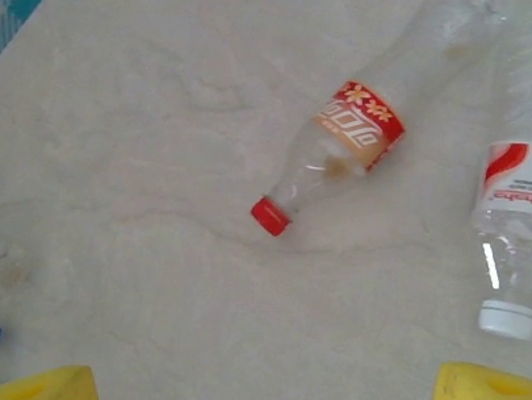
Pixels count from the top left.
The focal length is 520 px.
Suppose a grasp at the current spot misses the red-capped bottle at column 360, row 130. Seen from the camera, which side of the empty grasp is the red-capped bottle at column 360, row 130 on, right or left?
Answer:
right
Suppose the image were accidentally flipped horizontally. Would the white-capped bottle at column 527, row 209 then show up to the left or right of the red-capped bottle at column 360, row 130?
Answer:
left
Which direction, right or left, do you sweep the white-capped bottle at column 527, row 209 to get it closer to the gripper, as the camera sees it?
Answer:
left
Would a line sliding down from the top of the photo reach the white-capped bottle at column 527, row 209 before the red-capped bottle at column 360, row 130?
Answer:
no
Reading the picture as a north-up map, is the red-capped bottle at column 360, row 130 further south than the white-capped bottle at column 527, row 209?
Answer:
no
